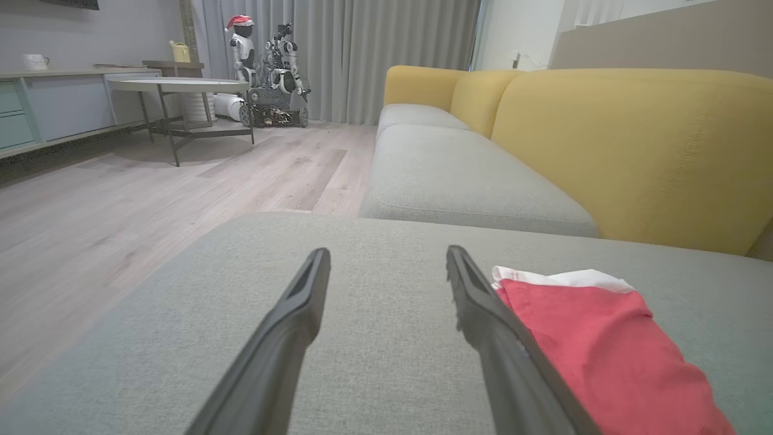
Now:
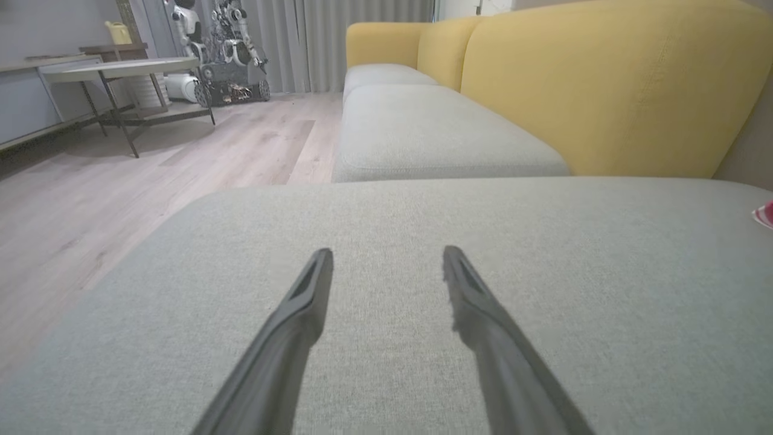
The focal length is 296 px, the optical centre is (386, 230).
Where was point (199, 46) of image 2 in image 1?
[250, 71]
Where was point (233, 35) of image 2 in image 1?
[282, 65]
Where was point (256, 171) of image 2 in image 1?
[286, 193]
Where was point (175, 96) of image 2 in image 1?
[221, 114]
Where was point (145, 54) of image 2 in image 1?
[200, 73]
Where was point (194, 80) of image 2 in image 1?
[241, 100]
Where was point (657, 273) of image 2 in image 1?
[687, 355]
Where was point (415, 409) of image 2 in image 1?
out of view
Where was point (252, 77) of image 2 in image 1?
[294, 104]
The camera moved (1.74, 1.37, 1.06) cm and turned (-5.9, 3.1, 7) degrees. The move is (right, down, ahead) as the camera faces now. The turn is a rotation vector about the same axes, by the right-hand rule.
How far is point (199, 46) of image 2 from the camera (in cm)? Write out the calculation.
Match in image 1: (250, 71)
Lens distortion: small
With the camera's turn undone = (250, 71) rotated by (5.9, -3.1, -7) degrees = (199, 45)
Shift in y = 45 - 46 = -1 px, too small to triangulate
Estimated depth ≈ 285.0 cm
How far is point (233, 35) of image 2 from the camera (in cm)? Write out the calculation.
Match in image 1: (282, 65)
Lens distortion: small
With the camera's turn undone = (282, 65) rotated by (5.9, -3.1, -7) degrees = (233, 35)
Shift in x = 233 - 233 = 0 px, too small to triangulate
Estimated depth ≈ 275.4 cm
